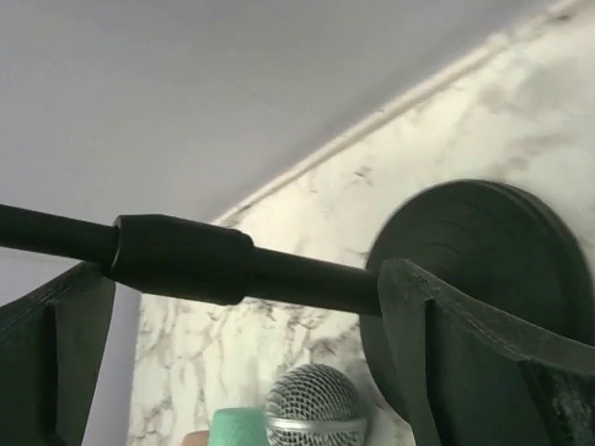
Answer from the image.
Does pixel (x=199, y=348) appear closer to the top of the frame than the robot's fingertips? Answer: No.
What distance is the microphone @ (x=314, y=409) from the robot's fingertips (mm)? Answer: The fingertips are 107 mm from the microphone @ (x=314, y=409).
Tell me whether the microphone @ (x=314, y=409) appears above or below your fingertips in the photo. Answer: The microphone @ (x=314, y=409) appears below the fingertips in the photo.
